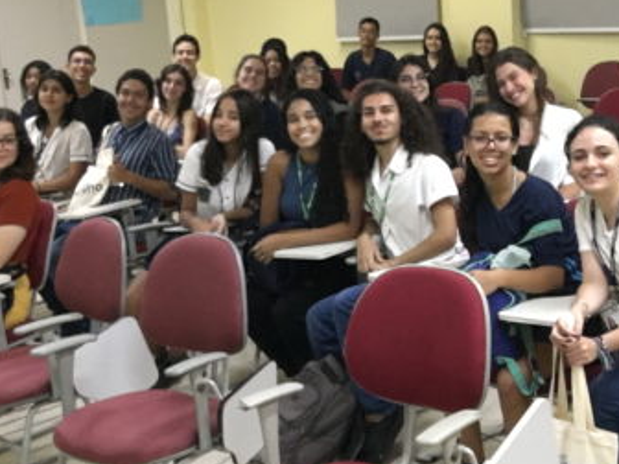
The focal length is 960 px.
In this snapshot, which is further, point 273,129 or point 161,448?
point 273,129

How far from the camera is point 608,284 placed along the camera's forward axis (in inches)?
110

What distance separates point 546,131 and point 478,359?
2.27 meters

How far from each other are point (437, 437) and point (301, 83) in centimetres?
443

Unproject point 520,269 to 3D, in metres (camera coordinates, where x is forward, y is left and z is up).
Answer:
(3.07, -0.68, -0.12)

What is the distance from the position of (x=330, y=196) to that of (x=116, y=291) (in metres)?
1.08

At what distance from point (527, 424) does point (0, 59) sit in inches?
312

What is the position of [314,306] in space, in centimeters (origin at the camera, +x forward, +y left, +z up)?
(351, -2, -27)

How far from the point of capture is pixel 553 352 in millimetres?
2812

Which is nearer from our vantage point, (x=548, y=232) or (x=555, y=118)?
(x=548, y=232)

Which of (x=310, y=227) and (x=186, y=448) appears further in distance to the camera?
(x=310, y=227)

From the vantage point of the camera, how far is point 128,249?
480 cm

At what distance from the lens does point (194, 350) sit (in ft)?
10.2

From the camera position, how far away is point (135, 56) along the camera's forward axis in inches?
394

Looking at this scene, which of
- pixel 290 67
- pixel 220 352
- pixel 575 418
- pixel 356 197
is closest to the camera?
pixel 575 418

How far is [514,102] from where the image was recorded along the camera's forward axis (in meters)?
4.46

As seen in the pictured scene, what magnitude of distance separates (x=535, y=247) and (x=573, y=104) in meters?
4.73

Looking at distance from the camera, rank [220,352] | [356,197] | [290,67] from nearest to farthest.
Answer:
[220,352] < [356,197] < [290,67]

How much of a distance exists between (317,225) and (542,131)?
3.86ft

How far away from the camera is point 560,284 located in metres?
3.04

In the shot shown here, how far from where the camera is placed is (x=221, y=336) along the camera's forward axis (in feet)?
9.91

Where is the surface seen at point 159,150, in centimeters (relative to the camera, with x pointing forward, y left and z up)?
(507, 78, 43)

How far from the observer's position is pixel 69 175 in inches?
219
